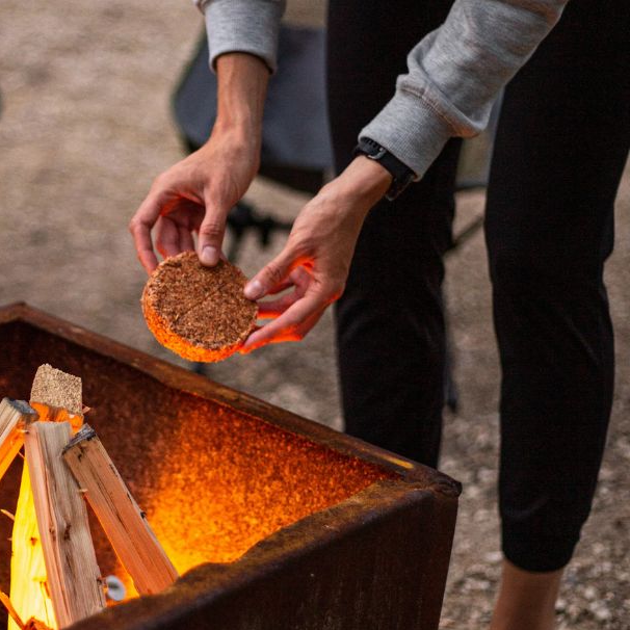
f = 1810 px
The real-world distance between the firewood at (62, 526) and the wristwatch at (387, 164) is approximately 0.4m.
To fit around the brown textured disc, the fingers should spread 0.1m.
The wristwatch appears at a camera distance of 1.6m.
